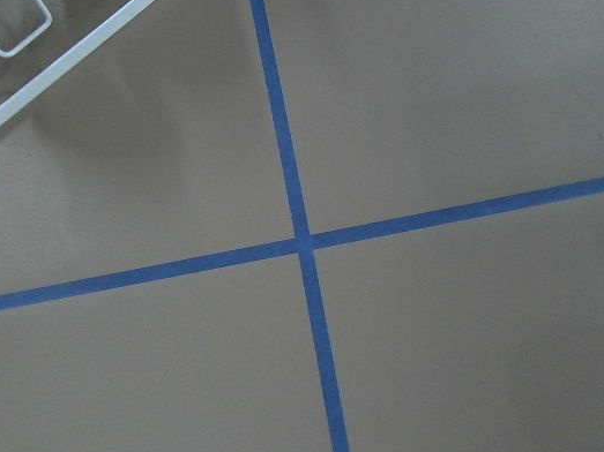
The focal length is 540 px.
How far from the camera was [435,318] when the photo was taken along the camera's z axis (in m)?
0.335

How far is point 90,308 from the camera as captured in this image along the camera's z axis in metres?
0.351

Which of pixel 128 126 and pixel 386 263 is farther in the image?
pixel 128 126

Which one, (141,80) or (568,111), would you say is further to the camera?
(141,80)

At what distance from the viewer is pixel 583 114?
356 mm

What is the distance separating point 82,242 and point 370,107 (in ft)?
0.702

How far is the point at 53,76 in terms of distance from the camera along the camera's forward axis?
383mm

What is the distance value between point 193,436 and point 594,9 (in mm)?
392

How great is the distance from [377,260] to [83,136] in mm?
219

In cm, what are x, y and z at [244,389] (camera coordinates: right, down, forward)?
(-3.6, 10.2, 33.5)

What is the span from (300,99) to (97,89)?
0.475ft

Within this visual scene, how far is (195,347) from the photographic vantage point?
13.45 inches

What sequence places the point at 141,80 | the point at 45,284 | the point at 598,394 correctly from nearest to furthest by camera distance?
the point at 598,394, the point at 45,284, the point at 141,80

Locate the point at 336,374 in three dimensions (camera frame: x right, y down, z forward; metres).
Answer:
(0.021, 0.092, 0.332)

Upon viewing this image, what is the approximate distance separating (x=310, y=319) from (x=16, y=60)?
0.920 ft

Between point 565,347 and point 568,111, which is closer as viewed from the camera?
point 565,347

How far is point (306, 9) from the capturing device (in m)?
0.385

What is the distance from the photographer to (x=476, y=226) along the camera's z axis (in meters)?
0.345

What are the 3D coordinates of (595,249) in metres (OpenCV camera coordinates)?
(0.186, 0.015, 0.337)

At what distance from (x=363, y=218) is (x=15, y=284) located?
0.234m

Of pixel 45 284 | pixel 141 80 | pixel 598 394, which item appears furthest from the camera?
pixel 141 80

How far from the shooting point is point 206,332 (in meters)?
0.343

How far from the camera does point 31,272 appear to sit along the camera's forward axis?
1.177 ft
